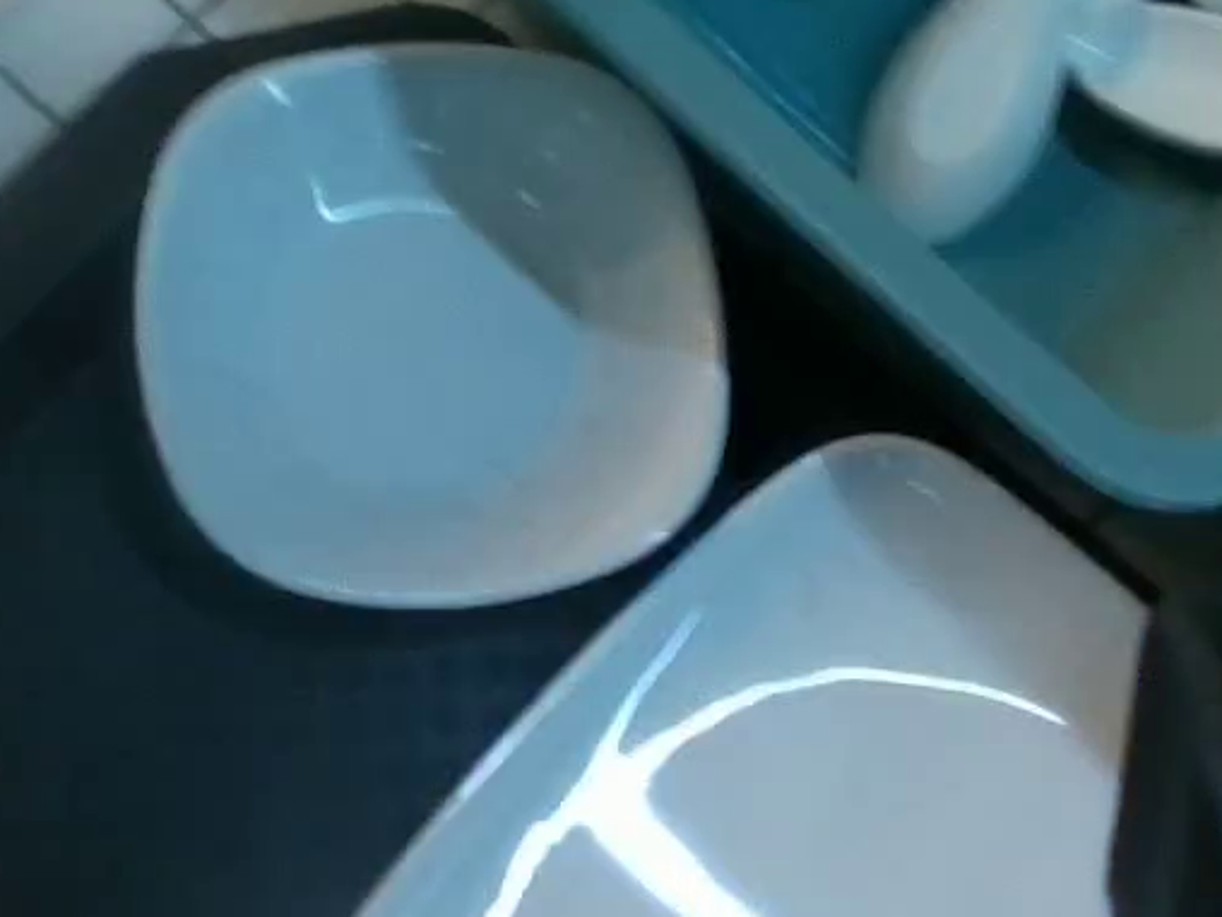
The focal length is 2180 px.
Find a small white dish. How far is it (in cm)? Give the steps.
Pixel: (429, 299)
Opposite edges: (141, 355), (717, 296)
Span in pixels = √((717 − 141)² + (355 − 296)²) = 579 px
True span ≈ 12.7 cm
Distance = focal length × true span ÷ span in pixels = 2180 × 12.7 ÷ 579 = 47.8 cm
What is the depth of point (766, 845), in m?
0.468
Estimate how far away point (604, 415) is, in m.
0.488
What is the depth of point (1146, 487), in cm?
42.2
